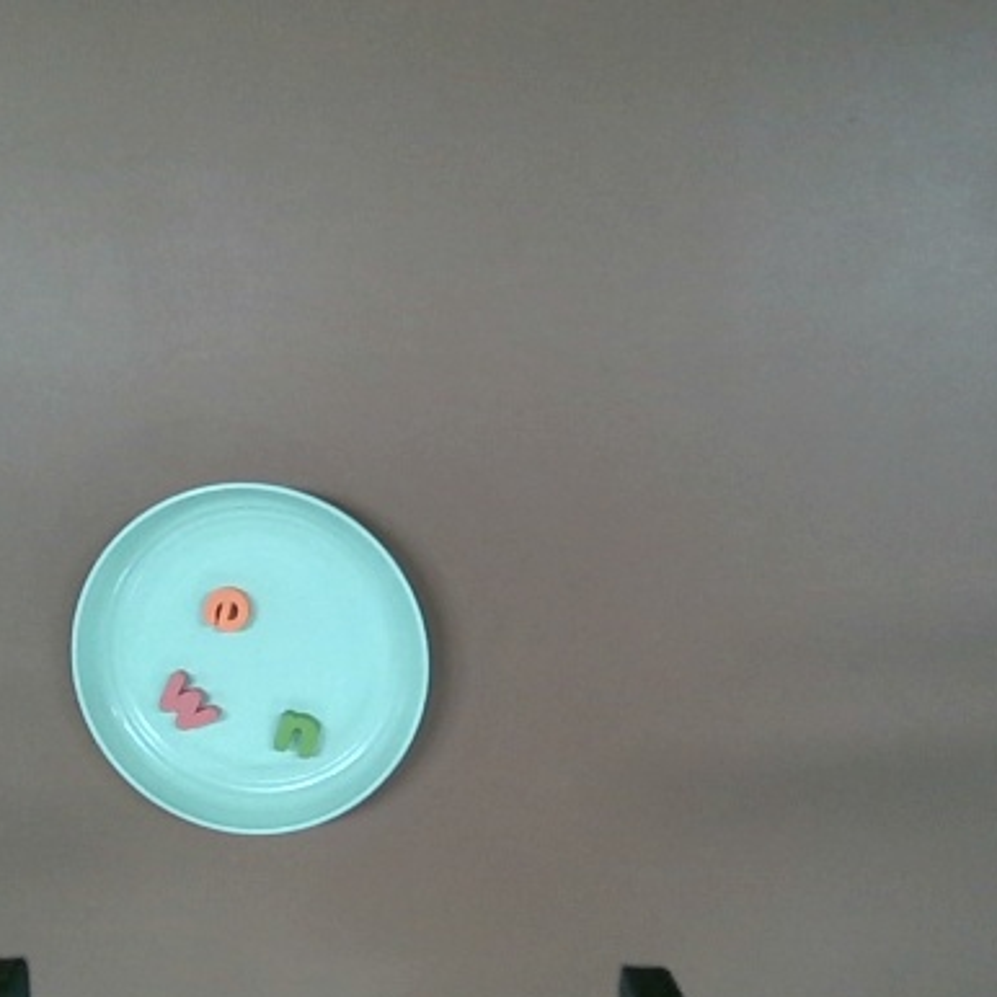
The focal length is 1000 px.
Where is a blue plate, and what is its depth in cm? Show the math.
Position in the image: (316, 685)
Endpoints: (73, 658), (427, 658)
Span in the image = 427 − 73 = 354 px
True span ≈ 19.7 cm
Distance from the camera = focal length × true span / span in the image = 1000 × 19.7 / 354 = 55.6 cm
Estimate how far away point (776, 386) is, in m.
0.518
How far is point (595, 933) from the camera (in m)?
0.587
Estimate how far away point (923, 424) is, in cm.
51.6
